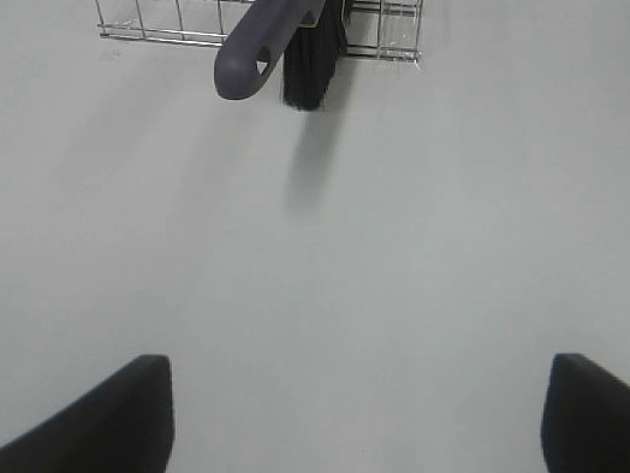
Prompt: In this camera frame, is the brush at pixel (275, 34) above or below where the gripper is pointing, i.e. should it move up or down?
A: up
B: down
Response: A: up

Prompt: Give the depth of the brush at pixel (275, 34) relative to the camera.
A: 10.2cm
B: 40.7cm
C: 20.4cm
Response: B: 40.7cm

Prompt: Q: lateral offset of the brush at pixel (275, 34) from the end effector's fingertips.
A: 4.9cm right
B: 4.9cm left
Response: B: 4.9cm left

